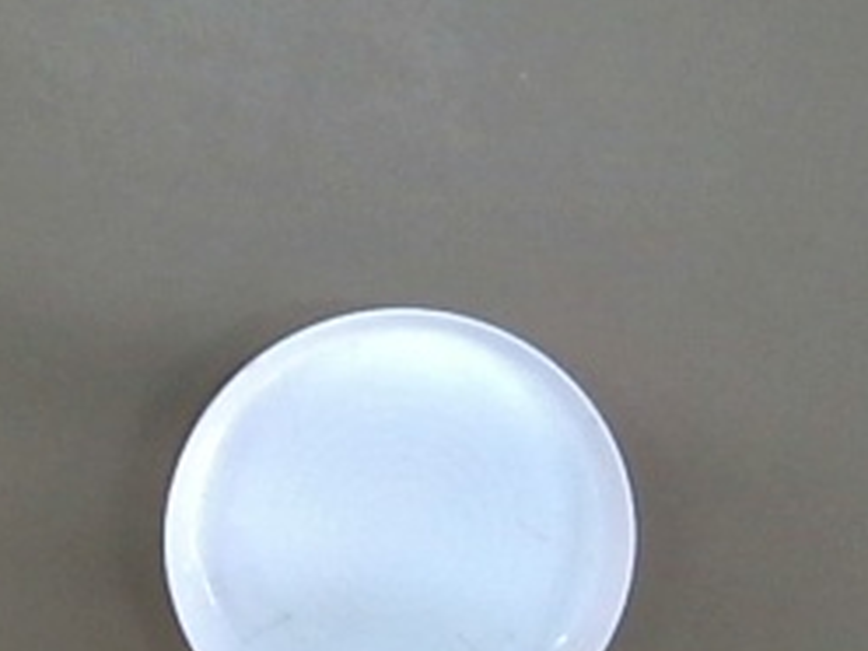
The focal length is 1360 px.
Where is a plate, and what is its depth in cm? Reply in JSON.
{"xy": [400, 519], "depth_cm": 54.3}
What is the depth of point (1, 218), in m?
0.535
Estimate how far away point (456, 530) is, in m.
0.543
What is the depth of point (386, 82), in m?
0.532
